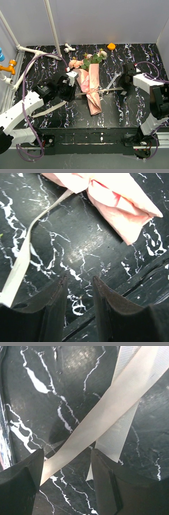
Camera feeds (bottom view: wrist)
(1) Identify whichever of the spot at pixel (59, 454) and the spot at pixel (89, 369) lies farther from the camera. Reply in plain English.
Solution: The spot at pixel (59, 454) is further.
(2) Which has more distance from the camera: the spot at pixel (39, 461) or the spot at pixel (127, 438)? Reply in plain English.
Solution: The spot at pixel (127, 438) is deeper.
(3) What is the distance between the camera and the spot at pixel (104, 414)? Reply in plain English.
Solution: It's roughly 0.135 meters from the lens.
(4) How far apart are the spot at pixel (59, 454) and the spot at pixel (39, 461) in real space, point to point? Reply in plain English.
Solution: 0.042 meters
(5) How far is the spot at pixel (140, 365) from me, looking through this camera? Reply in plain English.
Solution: It's about 0.116 meters away.
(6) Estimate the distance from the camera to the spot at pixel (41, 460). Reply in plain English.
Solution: About 0.130 meters from the camera.
